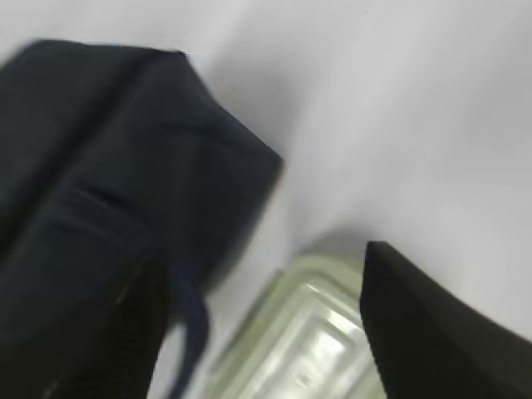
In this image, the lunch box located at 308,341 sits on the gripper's right.
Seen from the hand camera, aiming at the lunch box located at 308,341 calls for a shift down.
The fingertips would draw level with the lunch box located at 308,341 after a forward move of 4 inches.
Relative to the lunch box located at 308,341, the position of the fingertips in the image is higher.
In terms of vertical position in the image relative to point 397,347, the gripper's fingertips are further up.
